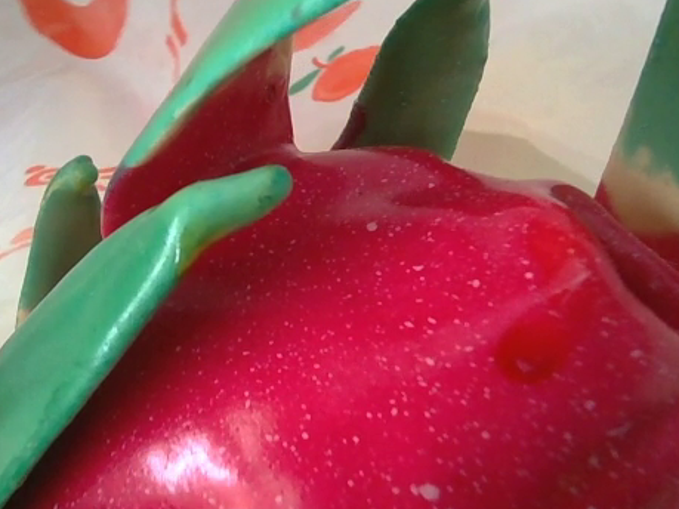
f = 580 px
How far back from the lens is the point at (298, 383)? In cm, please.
6.7
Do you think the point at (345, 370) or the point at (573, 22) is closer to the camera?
point at (345, 370)
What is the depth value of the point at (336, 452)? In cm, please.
6.2
